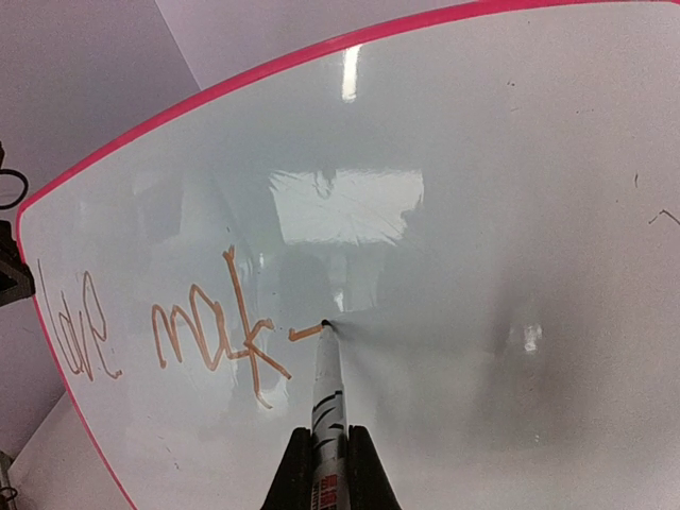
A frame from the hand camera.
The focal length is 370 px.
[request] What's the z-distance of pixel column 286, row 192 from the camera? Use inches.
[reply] 5.5 inches
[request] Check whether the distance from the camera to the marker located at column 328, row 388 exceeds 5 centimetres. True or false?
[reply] true
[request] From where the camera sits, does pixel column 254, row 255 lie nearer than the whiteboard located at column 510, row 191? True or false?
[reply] false
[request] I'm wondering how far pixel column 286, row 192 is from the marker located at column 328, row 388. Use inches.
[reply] 2.9 inches
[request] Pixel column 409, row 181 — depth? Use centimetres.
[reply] 12.4 centimetres
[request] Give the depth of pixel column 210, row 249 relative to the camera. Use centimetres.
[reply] 15.5 centimetres
